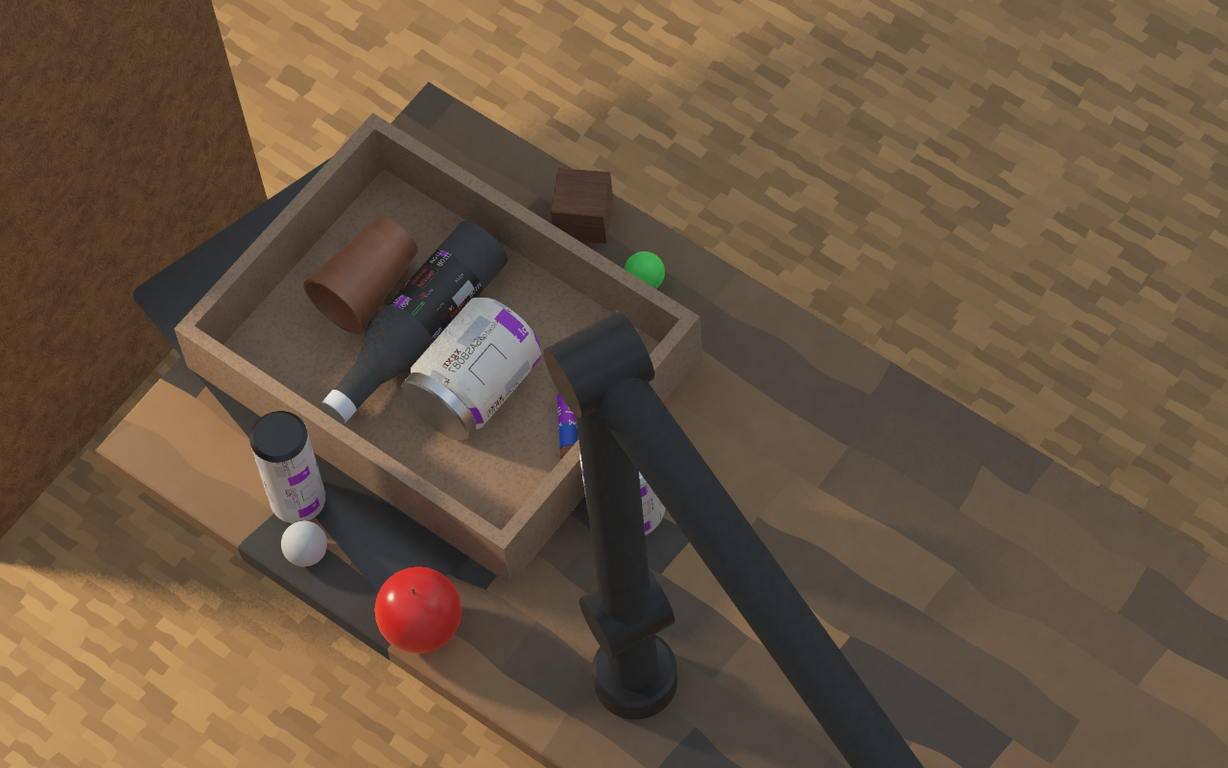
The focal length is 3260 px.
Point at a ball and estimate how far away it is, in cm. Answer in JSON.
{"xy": [304, 543], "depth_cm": 301.4}
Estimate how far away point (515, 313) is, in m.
3.071
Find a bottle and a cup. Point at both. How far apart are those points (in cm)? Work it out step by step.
Bottle: at (418, 315), depth ≈ 310.2 cm
Cup: at (362, 275), depth ≈ 311.7 cm
Difference across the image ≈ 6.7 cm
Depth difference = 311.7 - 310.2 = 1.5 cm
Total distance = sqrt(difference across the image^2 + depth difference^2) = sqrt(6.7^2 + 1.5^2) = 6.9 cm
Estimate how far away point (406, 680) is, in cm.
365.9
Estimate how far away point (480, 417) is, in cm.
305.2
